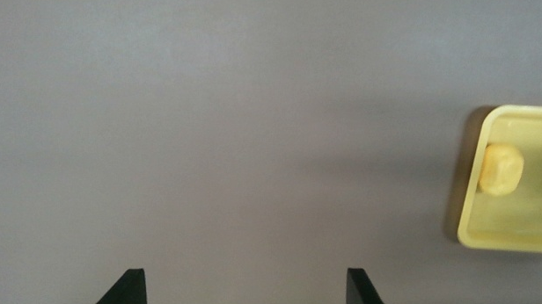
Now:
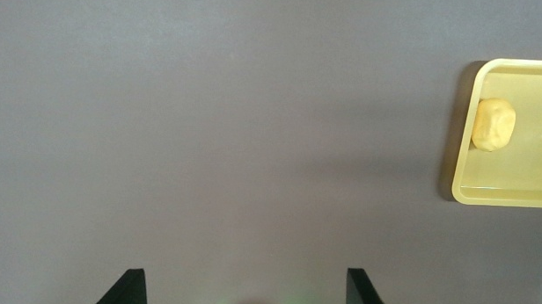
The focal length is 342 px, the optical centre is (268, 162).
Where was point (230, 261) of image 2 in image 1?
[233, 296]
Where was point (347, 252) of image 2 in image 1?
hidden
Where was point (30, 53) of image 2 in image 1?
[41, 90]
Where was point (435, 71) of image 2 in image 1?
[443, 116]
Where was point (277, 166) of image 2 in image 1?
[282, 205]
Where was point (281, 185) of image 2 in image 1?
[286, 224]
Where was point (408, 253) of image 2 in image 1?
[413, 293]
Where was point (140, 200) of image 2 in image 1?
[145, 235]
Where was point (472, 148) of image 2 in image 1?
[478, 191]
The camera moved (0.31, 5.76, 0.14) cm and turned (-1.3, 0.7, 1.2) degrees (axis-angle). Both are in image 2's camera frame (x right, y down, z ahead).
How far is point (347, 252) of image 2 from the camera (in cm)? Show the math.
In image 1: hidden, so can't triangulate
Estimated depth ≈ 68.8 cm
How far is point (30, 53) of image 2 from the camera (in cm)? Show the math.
In image 1: (41, 90)
Lens distortion: small
Without the rotation = (41, 90) rotated by (1.3, -0.7, -1.2) degrees = (32, 86)
Parallax in y = 86 − 53 = 33 px
Pixels from centre = 86 − 162 = -76 px
Depth = (focal length × move down − pixels from centre × move ahead) / parallax = (342 × 5.76 − (-76) × 0.14) / 33 = (1969.92 − (-10.64)) / 33 = 1980.56 / 33 = 60.0 cm
